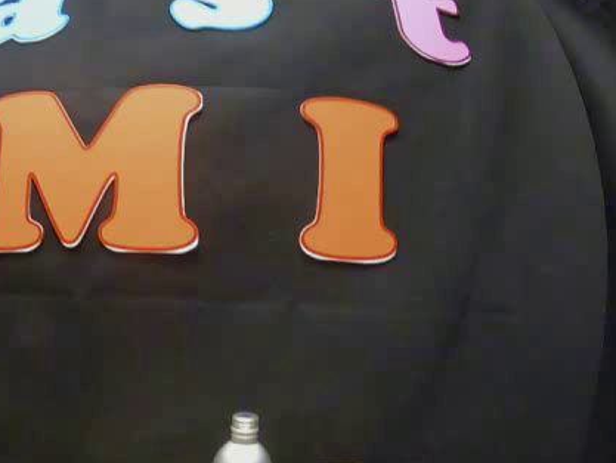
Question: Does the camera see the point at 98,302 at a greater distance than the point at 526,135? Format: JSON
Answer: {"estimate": false}

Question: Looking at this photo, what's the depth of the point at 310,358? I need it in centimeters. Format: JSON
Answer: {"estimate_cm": 77.1}

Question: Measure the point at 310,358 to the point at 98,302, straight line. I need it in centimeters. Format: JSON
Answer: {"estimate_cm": 36.4}

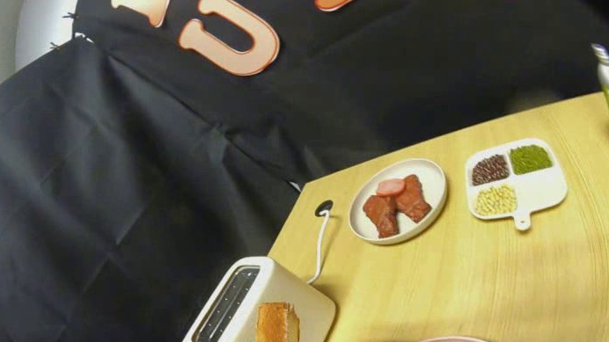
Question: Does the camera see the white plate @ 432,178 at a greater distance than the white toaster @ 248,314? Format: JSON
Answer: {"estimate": true}

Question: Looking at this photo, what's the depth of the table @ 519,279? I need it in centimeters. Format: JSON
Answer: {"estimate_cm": 24.7}

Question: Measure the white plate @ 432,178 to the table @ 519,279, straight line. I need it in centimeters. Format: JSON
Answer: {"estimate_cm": 28.1}

